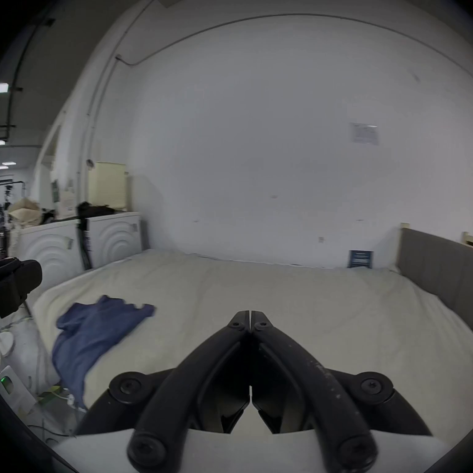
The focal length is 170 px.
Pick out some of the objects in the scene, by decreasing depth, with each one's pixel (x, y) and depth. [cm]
- white washing machine: [111, 238]; 110.9 cm
- dark blue book: [357, 258]; 109.8 cm

